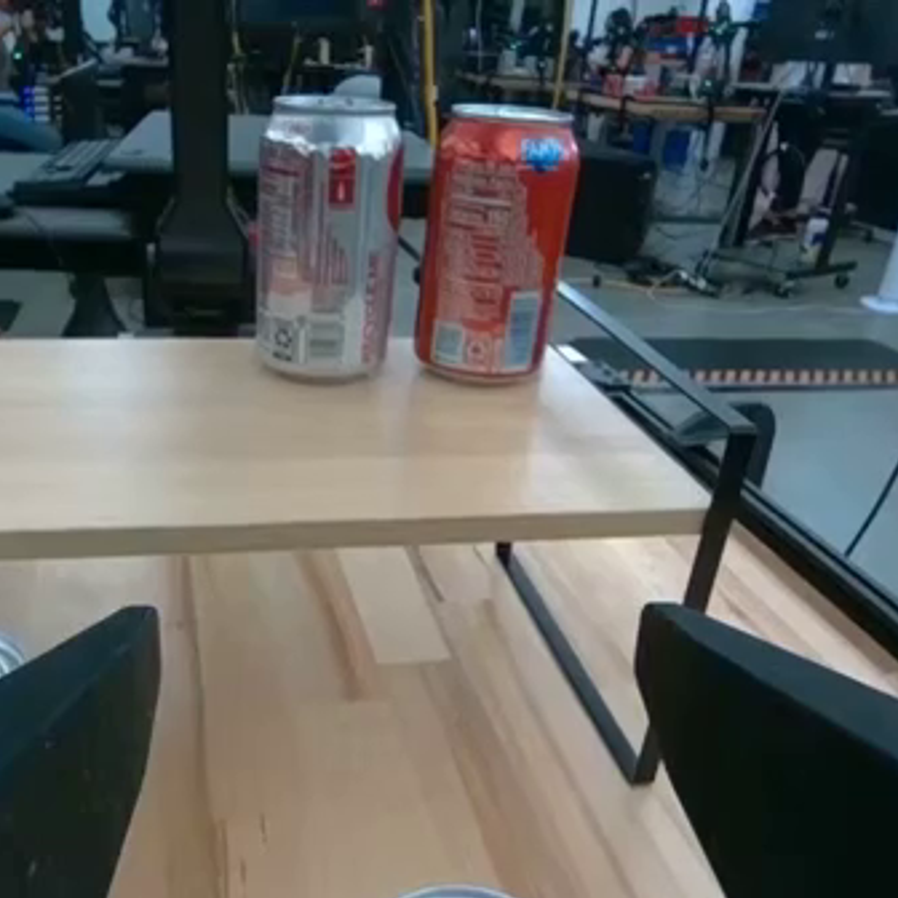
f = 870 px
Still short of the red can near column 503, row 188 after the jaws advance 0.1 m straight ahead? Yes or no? yes
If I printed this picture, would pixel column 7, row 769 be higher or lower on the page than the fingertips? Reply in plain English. In the picture, pixel column 7, row 769 appears lower than the fingertips.
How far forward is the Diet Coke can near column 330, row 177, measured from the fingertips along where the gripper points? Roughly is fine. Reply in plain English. Depth-wise, along the approach, the Diet Coke can near column 330, row 177 lies in front of the fingers by 30 cm.
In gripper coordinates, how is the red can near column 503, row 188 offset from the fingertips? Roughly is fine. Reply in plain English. The hand-frame displacement from the fingertips to the red can near column 503, row 188 is 7 cm to the right, 4 cm up and 30 cm forward.
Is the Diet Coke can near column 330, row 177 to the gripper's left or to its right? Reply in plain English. Compared with the jaws, the Diet Coke can near column 330, row 177 is off to the left.
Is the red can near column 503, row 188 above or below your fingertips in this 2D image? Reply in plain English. In the 2D image, the red can near column 503, row 188 is above the fingertips.
